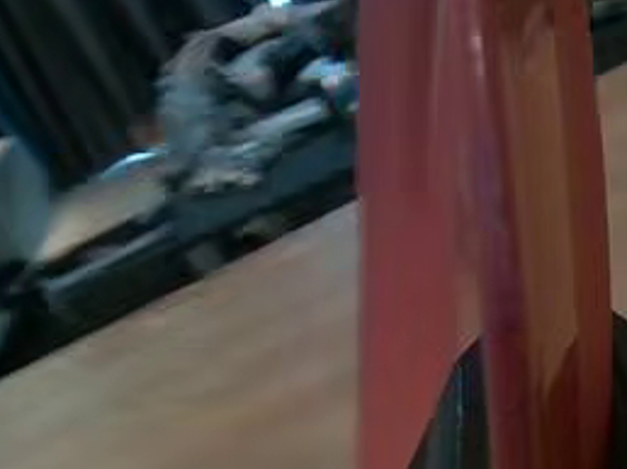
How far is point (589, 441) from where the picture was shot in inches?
2.96

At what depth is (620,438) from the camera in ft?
0.256

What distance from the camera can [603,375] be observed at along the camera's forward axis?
0.081 m

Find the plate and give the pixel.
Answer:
(475,64)

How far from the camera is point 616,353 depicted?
8.4cm
